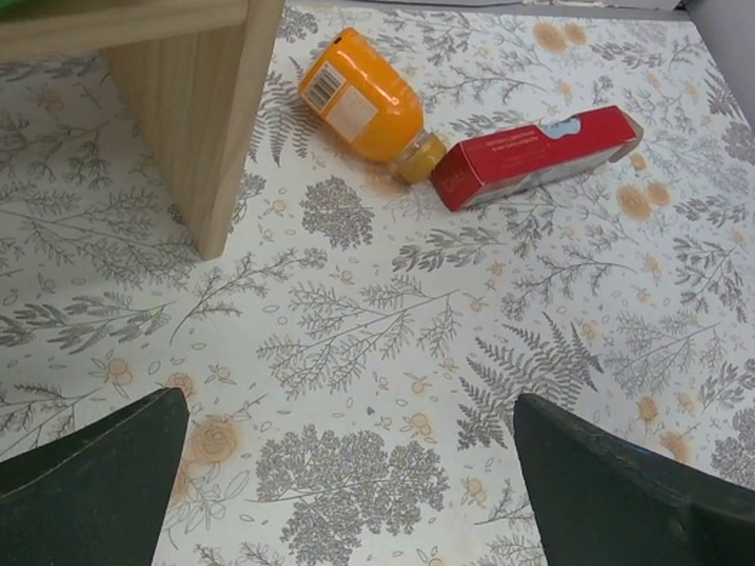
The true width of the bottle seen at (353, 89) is 6.1cm.
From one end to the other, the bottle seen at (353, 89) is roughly 11.5cm.
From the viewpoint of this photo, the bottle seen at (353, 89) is 40.2cm away.
